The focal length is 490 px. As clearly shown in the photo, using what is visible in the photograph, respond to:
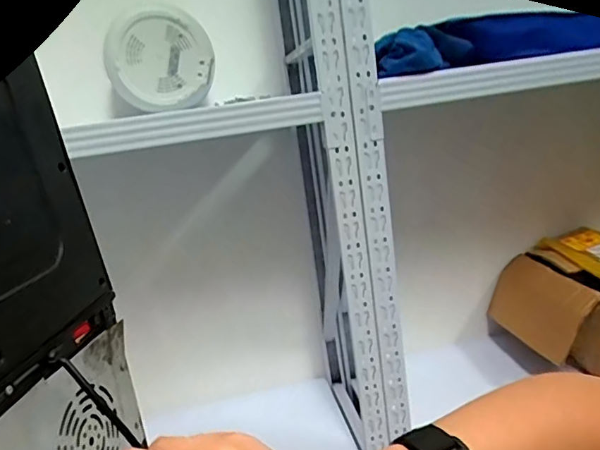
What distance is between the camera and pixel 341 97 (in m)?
0.905

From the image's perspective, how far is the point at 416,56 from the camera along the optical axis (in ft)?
3.145

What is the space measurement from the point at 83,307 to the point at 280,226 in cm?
85.9

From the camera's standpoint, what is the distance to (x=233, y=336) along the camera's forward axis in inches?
55.88

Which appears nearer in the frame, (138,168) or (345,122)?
(345,122)

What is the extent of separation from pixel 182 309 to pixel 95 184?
408 mm

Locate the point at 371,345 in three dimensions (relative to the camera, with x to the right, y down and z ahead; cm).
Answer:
(14.7, 24.7, 99.0)

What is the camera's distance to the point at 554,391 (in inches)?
11.21

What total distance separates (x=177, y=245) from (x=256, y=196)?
0.262 m

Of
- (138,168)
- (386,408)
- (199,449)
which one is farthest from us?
(138,168)

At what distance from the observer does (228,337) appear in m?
1.416

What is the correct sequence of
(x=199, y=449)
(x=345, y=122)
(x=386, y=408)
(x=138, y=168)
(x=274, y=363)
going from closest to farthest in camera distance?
(x=199, y=449)
(x=345, y=122)
(x=386, y=408)
(x=138, y=168)
(x=274, y=363)

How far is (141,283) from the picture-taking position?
4.317 ft

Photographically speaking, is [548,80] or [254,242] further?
[254,242]

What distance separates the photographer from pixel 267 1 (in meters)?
1.246

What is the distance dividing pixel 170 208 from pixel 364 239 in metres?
0.584

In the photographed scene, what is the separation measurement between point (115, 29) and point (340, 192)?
1.757ft

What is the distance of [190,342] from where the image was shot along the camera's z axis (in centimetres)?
138.6

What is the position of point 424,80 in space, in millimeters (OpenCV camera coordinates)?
(258, -299, 1008)

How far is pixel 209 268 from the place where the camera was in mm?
1363

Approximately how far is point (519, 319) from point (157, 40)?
1106 mm

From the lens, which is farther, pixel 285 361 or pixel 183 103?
pixel 285 361

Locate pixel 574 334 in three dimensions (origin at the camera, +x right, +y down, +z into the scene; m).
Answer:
(0.653, 0.260, 1.138)
